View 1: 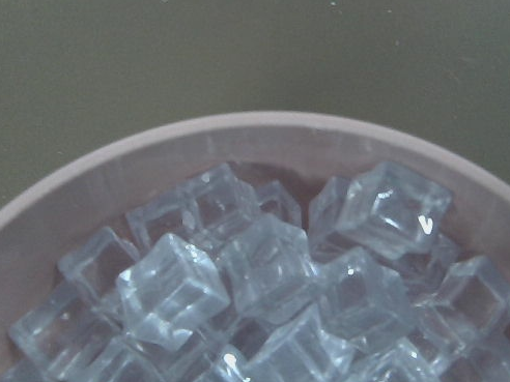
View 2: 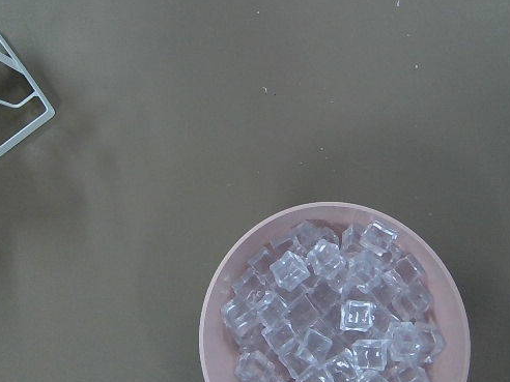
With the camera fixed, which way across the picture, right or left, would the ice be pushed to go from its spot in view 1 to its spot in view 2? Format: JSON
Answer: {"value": "right"}
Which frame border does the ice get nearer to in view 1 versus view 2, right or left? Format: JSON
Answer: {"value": "left"}
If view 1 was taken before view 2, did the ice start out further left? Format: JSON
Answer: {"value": "yes"}
